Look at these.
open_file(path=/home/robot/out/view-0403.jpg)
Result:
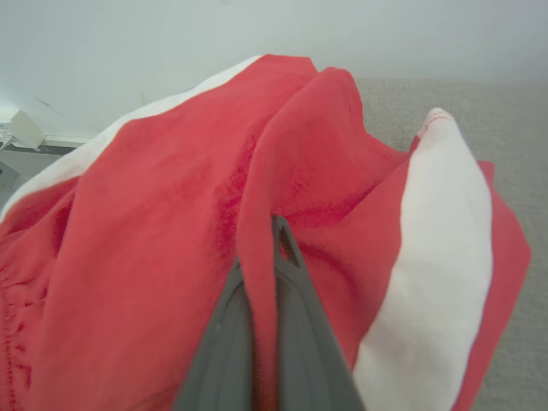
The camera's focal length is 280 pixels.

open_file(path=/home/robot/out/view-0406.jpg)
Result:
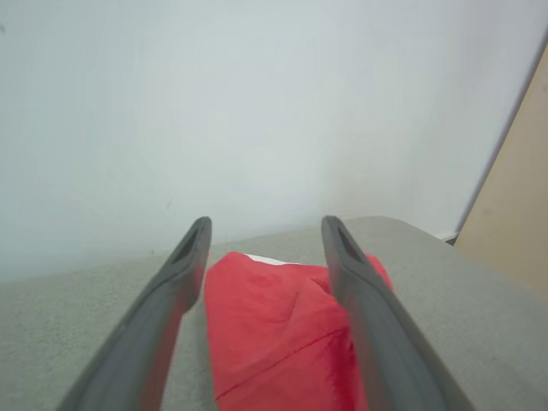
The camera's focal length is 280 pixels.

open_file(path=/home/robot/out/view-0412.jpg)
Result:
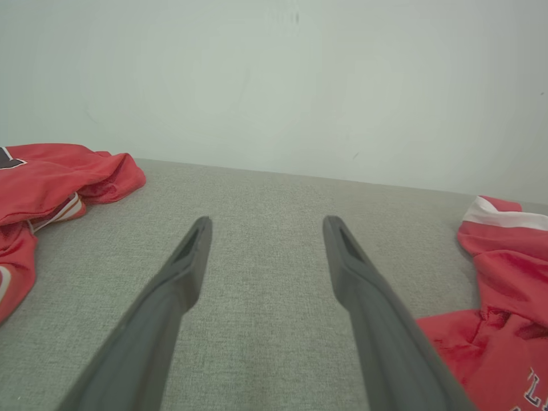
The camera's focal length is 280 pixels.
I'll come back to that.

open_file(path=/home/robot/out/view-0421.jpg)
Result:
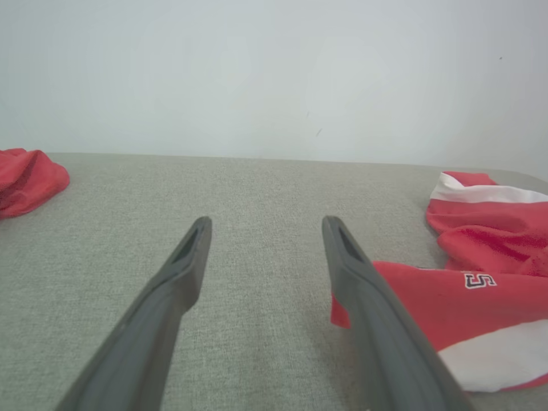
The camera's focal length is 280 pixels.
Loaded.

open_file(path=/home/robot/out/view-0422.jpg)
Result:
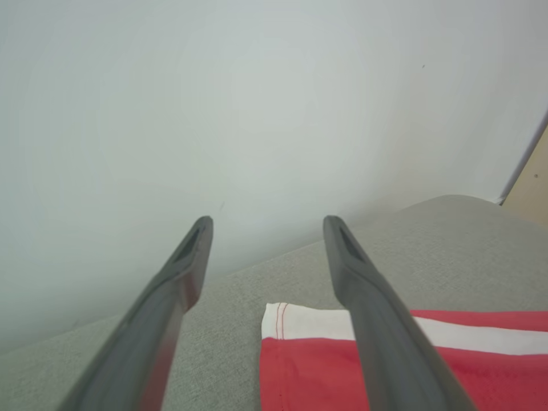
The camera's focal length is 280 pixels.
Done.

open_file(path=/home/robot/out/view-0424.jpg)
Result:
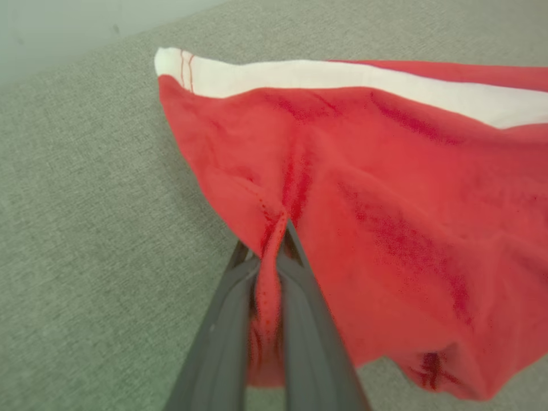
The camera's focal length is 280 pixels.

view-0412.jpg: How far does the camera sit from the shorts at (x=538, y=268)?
By my estimate, the shorts at (x=538, y=268) are 25.3 cm from the camera.
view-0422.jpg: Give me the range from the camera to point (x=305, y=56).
The depth of point (x=305, y=56) is 36.7 cm.
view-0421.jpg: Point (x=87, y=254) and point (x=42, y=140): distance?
Measured in 3D, the distance from point (x=87, y=254) to point (x=42, y=140) is 44.4 cm.
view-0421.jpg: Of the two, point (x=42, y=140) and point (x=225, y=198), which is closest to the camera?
Between point (x=42, y=140) and point (x=225, y=198), the lens is nearest to point (x=225, y=198).
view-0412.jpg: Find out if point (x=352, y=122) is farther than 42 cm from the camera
yes
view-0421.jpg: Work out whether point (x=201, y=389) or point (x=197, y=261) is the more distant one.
Out of point (x=201, y=389) and point (x=197, y=261), the one further from the camera is point (x=201, y=389).
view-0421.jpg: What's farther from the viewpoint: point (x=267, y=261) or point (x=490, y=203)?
Comparing point (x=490, y=203) and point (x=267, y=261), the more distant object is point (x=490, y=203).
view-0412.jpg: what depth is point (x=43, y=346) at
Point (x=43, y=346) sits 16.9 cm from the camera.
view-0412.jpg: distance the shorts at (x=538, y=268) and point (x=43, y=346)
The distance of the shorts at (x=538, y=268) from point (x=43, y=346) is about 41.3 cm.
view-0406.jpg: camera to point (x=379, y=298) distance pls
The camera is separated from point (x=379, y=298) by 7.0 cm.
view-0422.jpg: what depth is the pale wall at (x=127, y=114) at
The pale wall at (x=127, y=114) has a depth from the camera of 28.2 cm.
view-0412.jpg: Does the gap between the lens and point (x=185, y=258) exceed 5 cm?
yes
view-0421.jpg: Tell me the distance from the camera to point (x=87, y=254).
The distance between the lens and point (x=87, y=254) is 21.1 cm.
